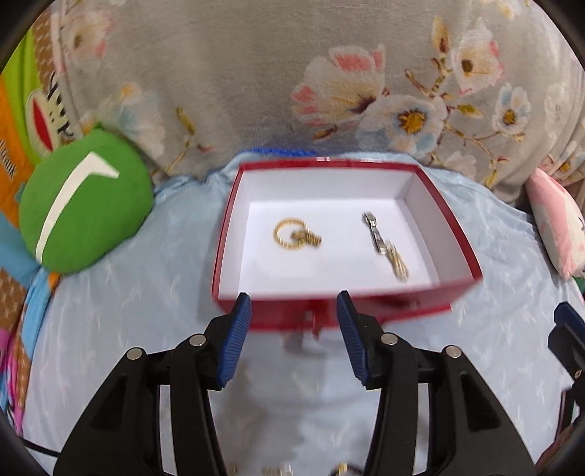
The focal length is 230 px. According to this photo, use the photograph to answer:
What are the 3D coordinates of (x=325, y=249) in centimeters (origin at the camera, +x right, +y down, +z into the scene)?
(5.3, 1.8, 35.5)

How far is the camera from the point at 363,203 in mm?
417

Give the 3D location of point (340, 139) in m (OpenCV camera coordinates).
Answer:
(0.104, -0.212, 0.447)

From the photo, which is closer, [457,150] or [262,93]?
[262,93]

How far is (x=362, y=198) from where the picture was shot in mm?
420

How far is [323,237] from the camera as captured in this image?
369 mm

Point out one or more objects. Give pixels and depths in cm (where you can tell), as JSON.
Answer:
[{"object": "coiled gold chain", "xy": [294, 234]}, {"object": "silver-and-gold watch", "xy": [385, 243], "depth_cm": 36.1}, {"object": "pale blue bedsheet", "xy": [139, 322], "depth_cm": 25.8}]

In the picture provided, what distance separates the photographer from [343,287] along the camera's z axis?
1.011ft

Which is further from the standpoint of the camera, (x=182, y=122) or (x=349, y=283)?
(x=182, y=122)

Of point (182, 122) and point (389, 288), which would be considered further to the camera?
point (182, 122)

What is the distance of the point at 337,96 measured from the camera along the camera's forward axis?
1.176 feet

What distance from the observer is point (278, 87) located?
34.5 cm

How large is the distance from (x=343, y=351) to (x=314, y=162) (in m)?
0.289

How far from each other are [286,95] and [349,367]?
445mm

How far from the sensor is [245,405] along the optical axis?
19.6 centimetres

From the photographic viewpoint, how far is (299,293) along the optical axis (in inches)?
11.94

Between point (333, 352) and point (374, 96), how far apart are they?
439 mm

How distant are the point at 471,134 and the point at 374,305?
0.506 meters
